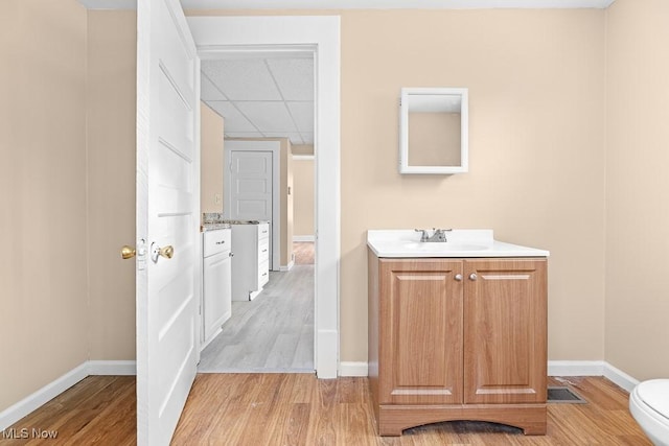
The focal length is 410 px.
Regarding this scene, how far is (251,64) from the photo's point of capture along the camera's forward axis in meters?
3.40

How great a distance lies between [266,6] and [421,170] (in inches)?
53.0

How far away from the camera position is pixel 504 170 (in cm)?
250

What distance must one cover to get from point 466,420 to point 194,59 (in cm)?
244

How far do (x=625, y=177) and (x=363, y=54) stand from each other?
1.65 meters

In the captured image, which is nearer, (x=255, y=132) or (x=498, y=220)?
(x=498, y=220)

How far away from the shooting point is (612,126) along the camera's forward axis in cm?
243

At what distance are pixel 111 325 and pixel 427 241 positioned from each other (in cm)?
196

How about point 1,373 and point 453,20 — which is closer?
point 1,373

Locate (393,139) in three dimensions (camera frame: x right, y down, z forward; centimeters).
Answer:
(36, -50, 249)

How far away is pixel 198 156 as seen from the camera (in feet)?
8.29

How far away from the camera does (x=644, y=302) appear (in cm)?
218

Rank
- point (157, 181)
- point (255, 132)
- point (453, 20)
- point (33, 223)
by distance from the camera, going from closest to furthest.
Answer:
point (157, 181)
point (33, 223)
point (453, 20)
point (255, 132)

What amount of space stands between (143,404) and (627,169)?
103 inches

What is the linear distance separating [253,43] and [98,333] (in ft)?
6.52

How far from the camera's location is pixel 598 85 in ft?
8.14

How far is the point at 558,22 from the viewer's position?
2475 millimetres

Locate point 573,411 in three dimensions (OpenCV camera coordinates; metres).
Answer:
(1.18, 0.93, 2.05)

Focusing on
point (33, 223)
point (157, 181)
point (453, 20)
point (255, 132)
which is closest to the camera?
point (157, 181)

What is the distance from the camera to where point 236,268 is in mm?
4680

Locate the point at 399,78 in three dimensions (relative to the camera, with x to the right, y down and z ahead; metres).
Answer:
(0.39, -0.87, 2.49)

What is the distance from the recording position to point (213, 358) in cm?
275
